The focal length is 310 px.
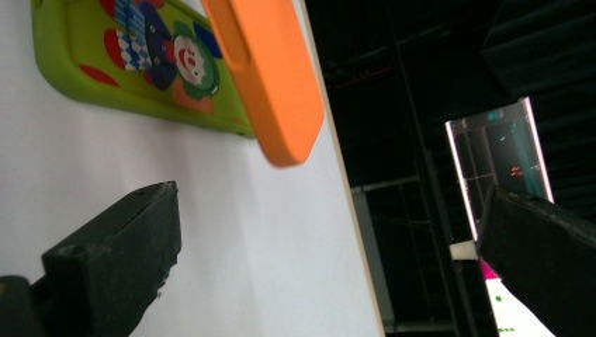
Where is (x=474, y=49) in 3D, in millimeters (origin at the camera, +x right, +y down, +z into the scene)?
(763, -515, 1315)

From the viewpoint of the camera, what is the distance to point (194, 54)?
0.18 metres

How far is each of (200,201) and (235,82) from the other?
3.98 inches

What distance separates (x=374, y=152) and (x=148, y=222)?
1.50 metres

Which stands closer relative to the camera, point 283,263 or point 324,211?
point 283,263

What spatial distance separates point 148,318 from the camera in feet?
0.44

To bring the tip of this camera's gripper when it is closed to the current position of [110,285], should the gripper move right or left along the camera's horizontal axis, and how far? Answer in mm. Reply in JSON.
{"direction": "left", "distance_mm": 43}

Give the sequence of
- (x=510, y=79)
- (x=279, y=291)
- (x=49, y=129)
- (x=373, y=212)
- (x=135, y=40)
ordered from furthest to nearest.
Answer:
(x=373, y=212) > (x=510, y=79) > (x=279, y=291) > (x=135, y=40) > (x=49, y=129)

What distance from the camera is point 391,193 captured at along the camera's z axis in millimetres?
1594

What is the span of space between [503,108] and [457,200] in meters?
0.43

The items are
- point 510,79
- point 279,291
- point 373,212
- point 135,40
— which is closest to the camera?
point 135,40

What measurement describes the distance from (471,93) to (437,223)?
587 mm

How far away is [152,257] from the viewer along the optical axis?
7.0 cm

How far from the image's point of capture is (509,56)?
1.36m

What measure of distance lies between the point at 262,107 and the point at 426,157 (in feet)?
3.35

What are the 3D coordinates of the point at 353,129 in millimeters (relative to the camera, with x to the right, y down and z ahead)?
(271, -190, 1503)

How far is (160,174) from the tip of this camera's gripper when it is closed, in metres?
0.09

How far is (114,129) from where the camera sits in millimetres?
140

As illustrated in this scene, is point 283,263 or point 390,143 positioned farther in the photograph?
point 390,143

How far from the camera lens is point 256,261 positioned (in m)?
0.21

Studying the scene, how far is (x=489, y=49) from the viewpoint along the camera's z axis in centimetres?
138.3

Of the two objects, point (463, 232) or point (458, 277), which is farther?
point (463, 232)

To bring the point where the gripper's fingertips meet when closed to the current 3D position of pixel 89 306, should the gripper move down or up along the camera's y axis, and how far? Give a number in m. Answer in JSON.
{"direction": "down", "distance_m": 0.017}

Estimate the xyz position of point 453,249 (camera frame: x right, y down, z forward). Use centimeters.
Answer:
(53.7, 28.0, 105.4)

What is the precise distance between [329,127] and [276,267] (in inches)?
10.35

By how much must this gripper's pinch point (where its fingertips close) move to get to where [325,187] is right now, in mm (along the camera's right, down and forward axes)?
(23, 16, 252)

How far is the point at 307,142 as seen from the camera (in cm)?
12.4
